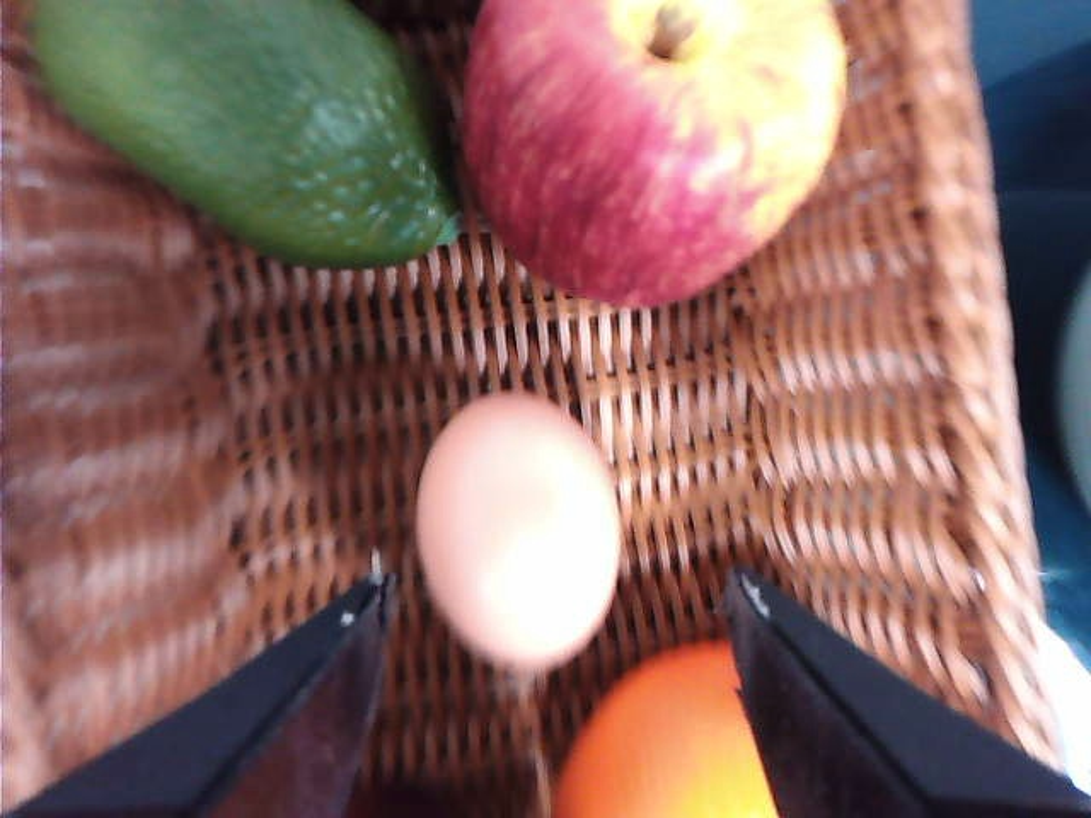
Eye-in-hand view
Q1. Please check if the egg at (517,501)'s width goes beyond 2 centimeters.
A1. yep

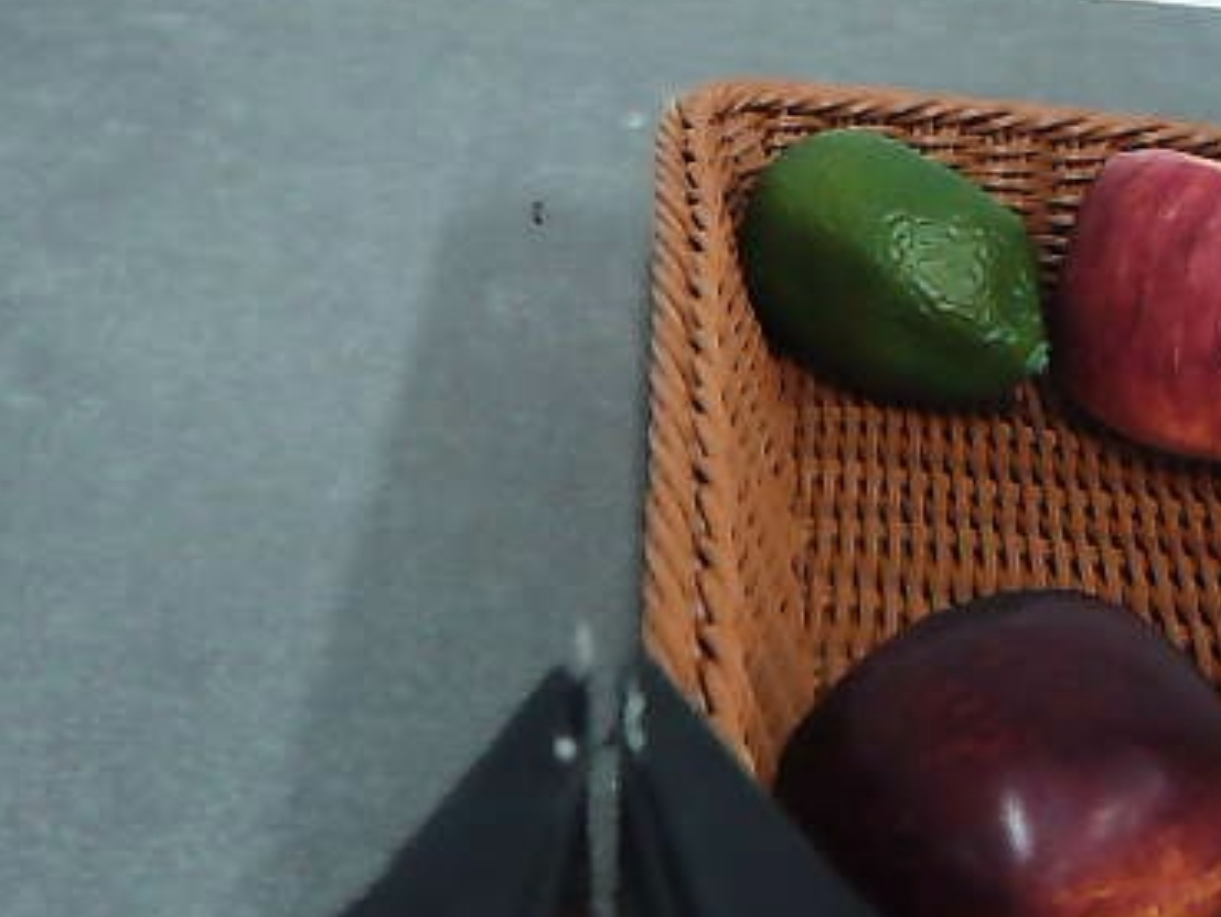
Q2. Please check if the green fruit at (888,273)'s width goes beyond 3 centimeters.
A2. yep

